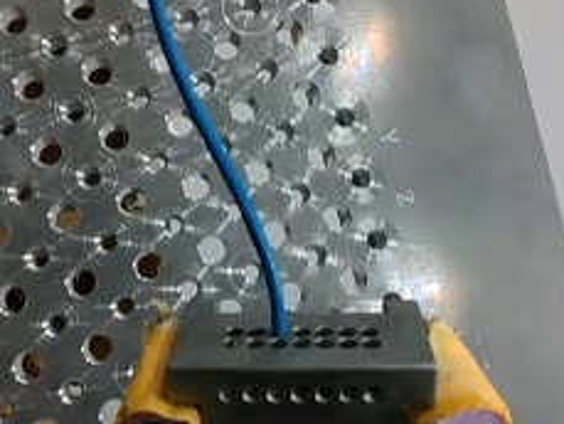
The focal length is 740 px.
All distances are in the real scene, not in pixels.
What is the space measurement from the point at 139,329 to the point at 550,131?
150 millimetres

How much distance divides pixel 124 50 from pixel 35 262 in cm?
6.9

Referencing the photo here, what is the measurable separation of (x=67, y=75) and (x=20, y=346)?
0.266ft

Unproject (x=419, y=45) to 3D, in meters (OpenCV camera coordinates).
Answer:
(0.044, -0.053, 0.240)

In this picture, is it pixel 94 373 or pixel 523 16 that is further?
pixel 523 16

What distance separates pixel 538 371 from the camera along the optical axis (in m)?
0.235

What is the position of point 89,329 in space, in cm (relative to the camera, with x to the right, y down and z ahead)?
(-5.7, 3.5, 21.8)

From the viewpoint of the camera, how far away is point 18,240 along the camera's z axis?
0.218 m

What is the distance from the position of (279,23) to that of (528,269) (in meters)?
0.111

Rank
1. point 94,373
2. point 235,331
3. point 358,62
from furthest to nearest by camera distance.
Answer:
point 358,62
point 94,373
point 235,331

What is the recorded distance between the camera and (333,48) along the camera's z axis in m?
0.237

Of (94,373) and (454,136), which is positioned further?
(454,136)

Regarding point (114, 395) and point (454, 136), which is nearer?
point (114, 395)

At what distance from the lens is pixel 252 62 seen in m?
0.232

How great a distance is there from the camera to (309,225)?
23.0cm

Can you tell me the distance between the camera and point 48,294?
21.7cm

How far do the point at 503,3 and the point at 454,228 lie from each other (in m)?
0.075

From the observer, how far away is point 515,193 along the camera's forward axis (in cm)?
24.0

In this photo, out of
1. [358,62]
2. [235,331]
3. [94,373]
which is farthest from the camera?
[358,62]

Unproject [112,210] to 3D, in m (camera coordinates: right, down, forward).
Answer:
(-0.051, 0.000, 0.222)

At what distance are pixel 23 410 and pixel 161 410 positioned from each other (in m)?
0.126

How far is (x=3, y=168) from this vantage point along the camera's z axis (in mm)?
220

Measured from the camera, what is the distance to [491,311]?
235mm
